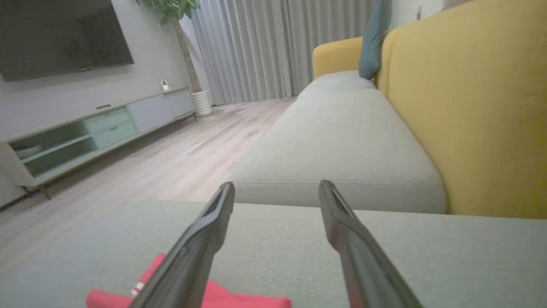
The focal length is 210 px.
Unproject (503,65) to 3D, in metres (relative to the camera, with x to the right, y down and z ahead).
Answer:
(0.355, -0.164, 0.305)

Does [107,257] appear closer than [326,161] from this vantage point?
Yes

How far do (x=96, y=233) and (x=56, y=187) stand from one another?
6.621ft

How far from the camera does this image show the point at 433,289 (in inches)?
8.13

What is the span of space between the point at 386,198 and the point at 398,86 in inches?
30.41

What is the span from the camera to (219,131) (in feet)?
7.76

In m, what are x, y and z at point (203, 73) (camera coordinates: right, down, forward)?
(-1.255, -1.743, 3.744)

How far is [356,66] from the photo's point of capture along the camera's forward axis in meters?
2.29

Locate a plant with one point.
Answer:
[171,8]

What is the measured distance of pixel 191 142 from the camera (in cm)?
218.1

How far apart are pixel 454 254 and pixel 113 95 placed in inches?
116.16

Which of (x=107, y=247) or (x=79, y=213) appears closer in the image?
(x=107, y=247)

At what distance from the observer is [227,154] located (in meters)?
1.71

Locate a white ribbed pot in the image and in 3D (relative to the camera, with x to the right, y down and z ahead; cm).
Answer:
(201, 102), at (-112.8, -106.1, 327.6)

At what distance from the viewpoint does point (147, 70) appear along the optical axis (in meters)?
2.65

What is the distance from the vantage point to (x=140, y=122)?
2.25 m

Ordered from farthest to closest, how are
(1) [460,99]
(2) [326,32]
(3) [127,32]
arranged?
(2) [326,32]
(3) [127,32]
(1) [460,99]

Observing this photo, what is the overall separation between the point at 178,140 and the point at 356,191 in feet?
7.44

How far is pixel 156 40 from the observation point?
277.5 centimetres
